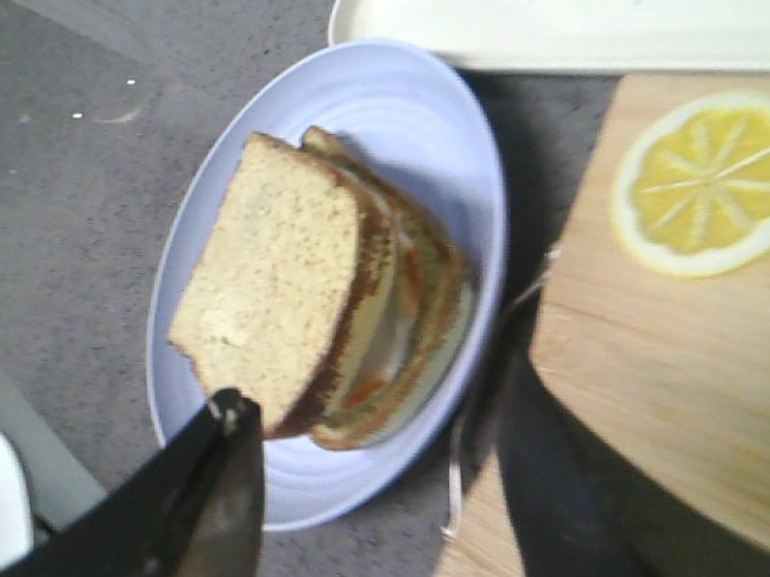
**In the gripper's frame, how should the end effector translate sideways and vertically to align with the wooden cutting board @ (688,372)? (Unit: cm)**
To center the wooden cutting board @ (688,372) on the tool axis, the gripper moves 9.1 centimeters right and 3.5 centimeters down.

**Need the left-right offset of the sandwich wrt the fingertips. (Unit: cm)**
For the fingers to line up with the sandwich, the hand should shift 1.7 centimeters left.

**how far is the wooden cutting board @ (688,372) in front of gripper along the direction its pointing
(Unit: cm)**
Moving straight along its axis, the tool tip reaches the level of the wooden cutting board @ (688,372) after 7.9 centimeters.

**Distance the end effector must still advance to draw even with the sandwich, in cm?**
Moving straight along its axis, the tool tip reaches the level of the sandwich after 12.7 centimeters.

